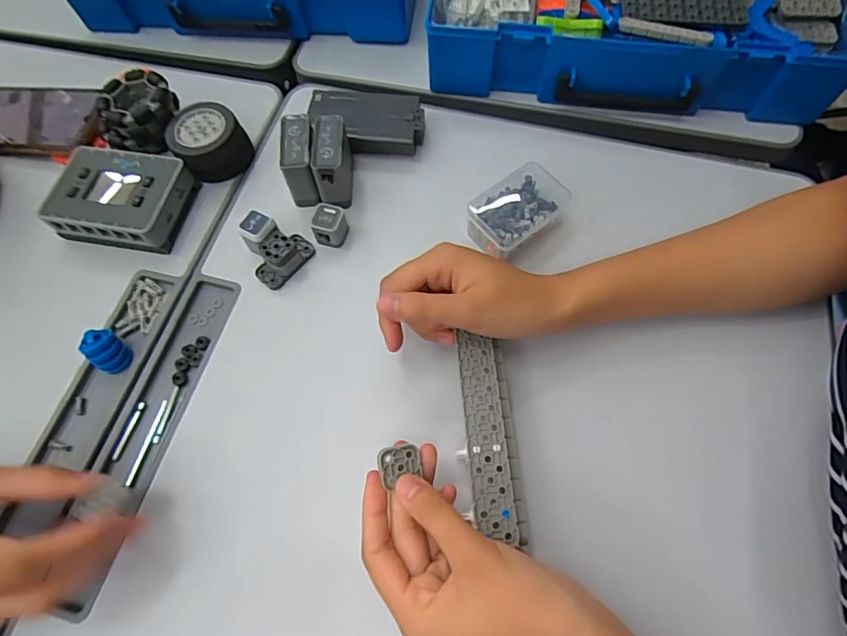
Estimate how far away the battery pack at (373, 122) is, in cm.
42.5
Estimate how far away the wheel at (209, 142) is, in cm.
41.6
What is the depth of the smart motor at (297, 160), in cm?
39.3
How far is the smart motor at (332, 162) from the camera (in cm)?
39.1
